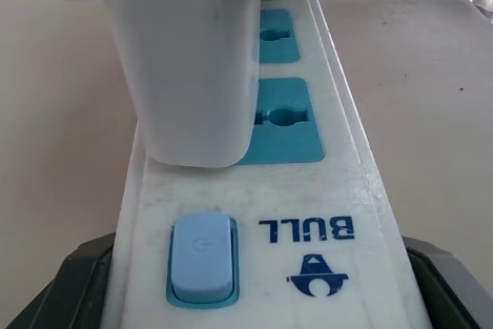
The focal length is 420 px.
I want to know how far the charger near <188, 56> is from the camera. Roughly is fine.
7 cm
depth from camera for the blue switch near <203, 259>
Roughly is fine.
7 cm
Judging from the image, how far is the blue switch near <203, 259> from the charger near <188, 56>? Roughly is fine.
3 cm
